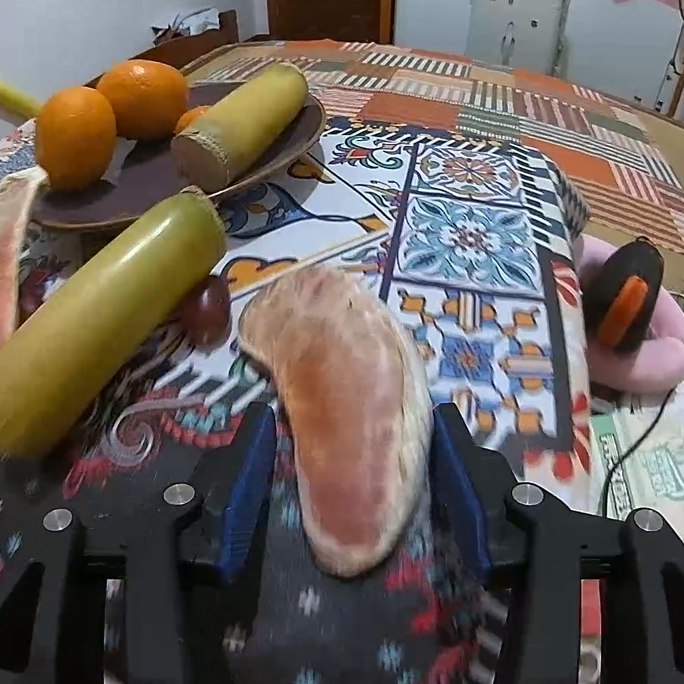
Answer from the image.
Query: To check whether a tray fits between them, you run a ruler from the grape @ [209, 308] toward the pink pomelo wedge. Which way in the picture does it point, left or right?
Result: Right
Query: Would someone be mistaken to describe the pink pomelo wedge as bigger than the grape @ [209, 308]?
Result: No
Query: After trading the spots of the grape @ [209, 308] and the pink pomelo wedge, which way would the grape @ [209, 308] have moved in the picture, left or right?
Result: Right
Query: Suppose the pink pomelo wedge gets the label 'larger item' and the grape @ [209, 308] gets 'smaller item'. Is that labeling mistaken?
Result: No
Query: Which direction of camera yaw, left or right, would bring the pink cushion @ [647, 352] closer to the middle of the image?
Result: Right
